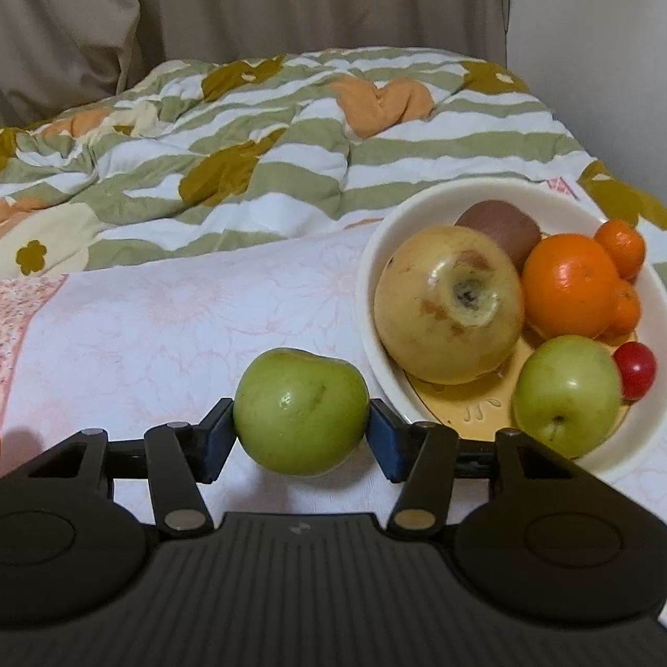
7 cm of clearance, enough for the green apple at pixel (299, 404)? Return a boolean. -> True
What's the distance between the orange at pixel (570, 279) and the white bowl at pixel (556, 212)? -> 9.6 cm.
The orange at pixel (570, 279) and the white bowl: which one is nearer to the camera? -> The orange.
